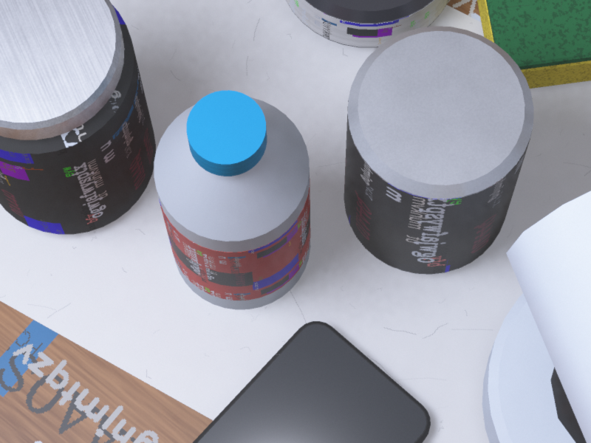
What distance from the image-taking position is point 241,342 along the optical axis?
2.545 ft

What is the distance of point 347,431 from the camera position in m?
0.754

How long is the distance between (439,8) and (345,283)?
0.137 metres

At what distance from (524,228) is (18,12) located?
251 millimetres

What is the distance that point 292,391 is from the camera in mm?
760

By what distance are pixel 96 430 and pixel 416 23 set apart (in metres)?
0.235

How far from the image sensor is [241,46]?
82.2 centimetres

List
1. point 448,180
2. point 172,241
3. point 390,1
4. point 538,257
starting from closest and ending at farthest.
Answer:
1. point 538,257
2. point 448,180
3. point 172,241
4. point 390,1

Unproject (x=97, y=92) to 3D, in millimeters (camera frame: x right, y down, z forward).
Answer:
(-77, -50, 678)

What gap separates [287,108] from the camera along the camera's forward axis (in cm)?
81.1

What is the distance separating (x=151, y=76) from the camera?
2.682ft

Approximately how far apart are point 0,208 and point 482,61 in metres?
0.238

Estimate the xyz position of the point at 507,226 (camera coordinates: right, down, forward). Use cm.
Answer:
(9.6, 0.2, 79.2)

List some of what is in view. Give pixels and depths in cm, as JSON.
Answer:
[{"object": "can", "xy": [434, 148], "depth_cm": 68.6}]

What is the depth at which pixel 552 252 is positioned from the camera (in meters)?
0.633

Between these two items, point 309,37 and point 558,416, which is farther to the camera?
point 309,37

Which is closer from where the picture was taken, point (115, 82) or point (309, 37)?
point (115, 82)

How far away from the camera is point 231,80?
2.678 feet
